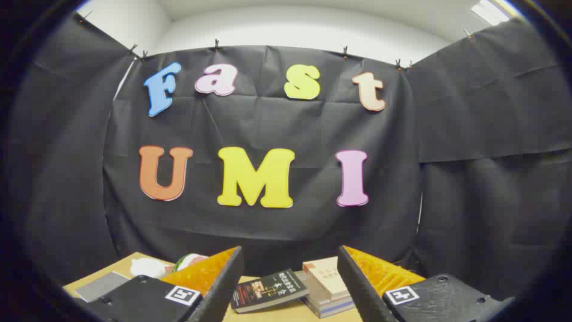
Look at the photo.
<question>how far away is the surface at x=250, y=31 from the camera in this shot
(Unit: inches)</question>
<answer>40.8 in</answer>
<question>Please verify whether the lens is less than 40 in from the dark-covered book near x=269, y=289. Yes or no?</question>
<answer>Yes</answer>
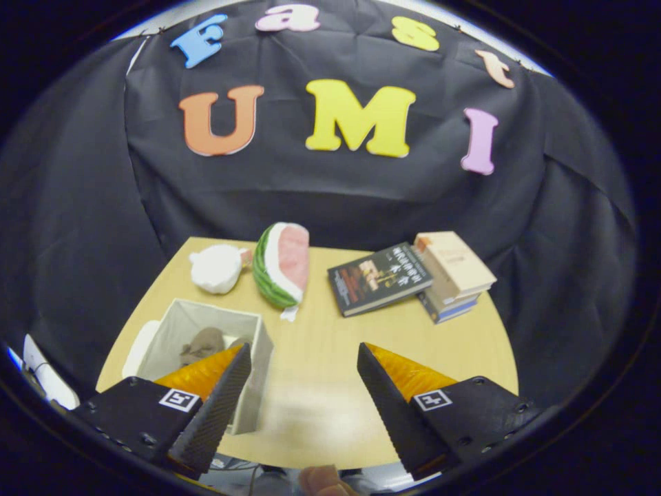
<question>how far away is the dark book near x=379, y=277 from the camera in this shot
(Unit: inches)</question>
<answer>23.4 in</answer>
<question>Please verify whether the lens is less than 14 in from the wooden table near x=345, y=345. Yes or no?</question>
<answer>No</answer>
